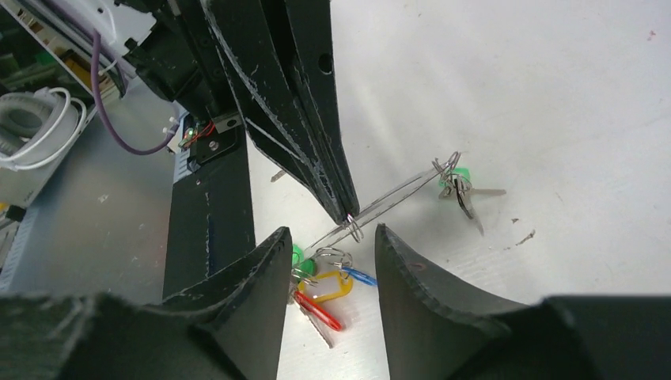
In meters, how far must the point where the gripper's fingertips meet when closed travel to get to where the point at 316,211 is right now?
0.199

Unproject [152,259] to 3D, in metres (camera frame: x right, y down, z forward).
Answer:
(-0.228, 0.082, 0.421)

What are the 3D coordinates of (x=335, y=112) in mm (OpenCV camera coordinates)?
(0, -40, 167)

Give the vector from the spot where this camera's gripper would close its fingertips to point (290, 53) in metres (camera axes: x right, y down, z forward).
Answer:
(-0.020, -0.081, 0.005)

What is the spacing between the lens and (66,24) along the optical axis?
1.997ft

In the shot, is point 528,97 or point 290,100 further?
point 528,97

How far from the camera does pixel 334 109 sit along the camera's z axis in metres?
0.167

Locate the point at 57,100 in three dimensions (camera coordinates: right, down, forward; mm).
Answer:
(-568, -189, 689)

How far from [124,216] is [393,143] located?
1.324 ft

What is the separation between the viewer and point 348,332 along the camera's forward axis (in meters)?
0.273

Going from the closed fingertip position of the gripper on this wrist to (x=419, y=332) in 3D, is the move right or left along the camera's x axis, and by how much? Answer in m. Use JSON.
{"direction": "right", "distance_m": 0.017}

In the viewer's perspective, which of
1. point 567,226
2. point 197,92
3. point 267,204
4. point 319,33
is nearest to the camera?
point 319,33

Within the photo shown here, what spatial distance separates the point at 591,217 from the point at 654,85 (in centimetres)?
12.6

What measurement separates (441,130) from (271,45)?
8.97 inches

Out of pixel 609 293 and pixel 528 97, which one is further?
pixel 528 97

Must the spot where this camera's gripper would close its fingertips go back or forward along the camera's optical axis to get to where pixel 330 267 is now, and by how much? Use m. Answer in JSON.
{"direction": "forward", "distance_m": 0.159}

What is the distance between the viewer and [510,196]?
0.270m

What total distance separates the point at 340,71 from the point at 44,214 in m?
0.581

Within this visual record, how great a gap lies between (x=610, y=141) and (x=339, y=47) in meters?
0.337

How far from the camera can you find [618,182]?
243 mm

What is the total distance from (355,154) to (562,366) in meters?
0.336

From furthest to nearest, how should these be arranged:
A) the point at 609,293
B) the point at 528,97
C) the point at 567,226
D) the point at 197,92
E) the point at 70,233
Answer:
the point at 70,233 → the point at 197,92 → the point at 528,97 → the point at 567,226 → the point at 609,293

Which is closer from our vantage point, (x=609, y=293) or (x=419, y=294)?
(x=419, y=294)

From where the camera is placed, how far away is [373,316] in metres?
0.271

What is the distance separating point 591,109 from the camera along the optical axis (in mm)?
278

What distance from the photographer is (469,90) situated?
340mm

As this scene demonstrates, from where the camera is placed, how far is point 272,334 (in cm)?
9.8
